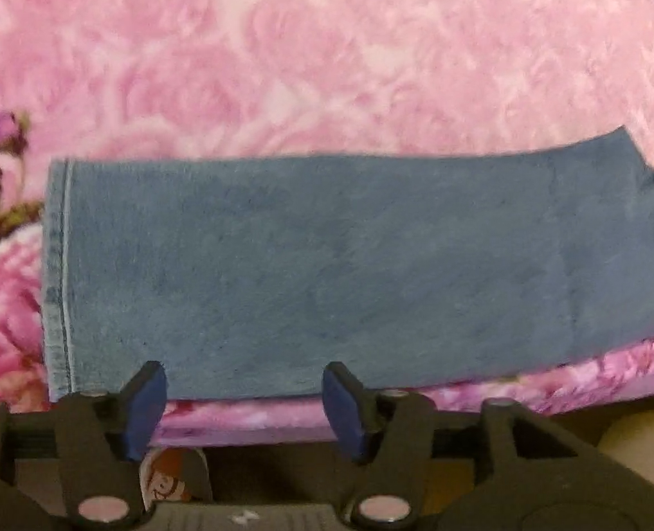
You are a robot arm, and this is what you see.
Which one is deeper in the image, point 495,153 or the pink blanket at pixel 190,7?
Point 495,153
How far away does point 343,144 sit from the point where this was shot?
About 16 in
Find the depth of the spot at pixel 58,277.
About 11 in
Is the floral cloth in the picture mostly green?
No, it's mostly pink.
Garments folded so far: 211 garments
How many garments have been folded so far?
So far, 211 garments have been folded.
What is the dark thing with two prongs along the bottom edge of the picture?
The gripper.
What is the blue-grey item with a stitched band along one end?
It looks like a folded piece of denim clothing, probably a pair of jeans.
